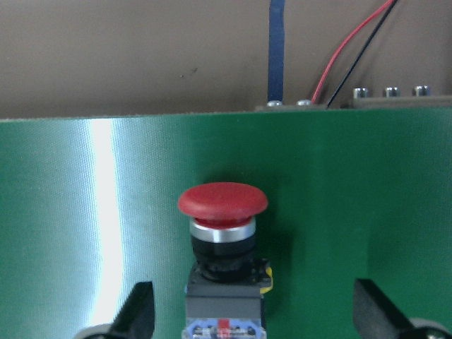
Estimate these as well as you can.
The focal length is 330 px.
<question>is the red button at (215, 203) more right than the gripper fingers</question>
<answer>No.</answer>
